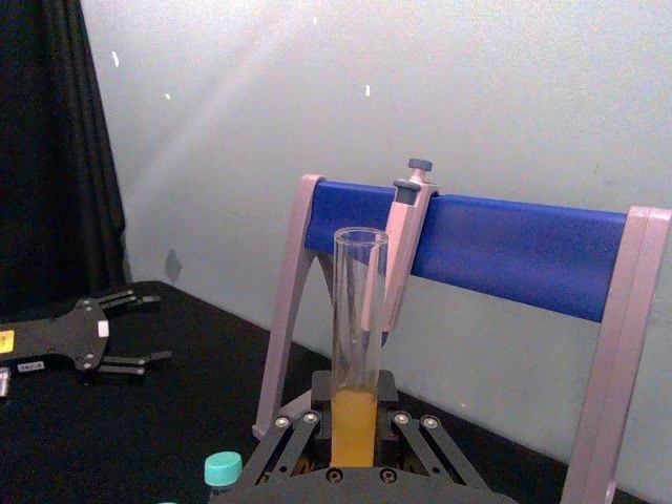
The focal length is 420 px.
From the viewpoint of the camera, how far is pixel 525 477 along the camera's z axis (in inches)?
15.21

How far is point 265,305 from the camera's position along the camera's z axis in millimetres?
670

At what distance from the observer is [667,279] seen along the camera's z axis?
1.065ft

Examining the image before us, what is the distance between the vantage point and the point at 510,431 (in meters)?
0.436

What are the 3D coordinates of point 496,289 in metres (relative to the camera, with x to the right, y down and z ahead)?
(0.114, 0.026, 0.289)

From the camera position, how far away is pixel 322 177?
40.7 centimetres

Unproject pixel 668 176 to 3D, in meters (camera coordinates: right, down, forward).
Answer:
(0.255, -0.057, 0.312)

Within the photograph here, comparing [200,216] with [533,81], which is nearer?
[533,81]

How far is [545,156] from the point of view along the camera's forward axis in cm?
36.5

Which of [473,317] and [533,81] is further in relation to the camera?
[473,317]

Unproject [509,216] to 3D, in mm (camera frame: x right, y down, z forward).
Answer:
(122, -25, 285)

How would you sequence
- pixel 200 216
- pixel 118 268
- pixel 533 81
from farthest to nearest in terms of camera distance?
pixel 118 268
pixel 200 216
pixel 533 81

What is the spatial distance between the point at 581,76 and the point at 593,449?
0.927 feet

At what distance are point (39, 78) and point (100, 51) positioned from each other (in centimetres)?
12.8

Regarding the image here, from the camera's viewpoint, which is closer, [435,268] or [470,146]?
[435,268]

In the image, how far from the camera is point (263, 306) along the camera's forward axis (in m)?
0.673

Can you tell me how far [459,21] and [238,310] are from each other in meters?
0.541

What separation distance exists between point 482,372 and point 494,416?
50mm

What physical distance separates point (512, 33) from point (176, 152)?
1.927ft

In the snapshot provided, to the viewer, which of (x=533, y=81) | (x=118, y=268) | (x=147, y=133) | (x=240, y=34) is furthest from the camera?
(x=118, y=268)

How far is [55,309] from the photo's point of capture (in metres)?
0.744

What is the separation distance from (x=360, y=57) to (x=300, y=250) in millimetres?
236

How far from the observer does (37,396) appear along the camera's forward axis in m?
0.494
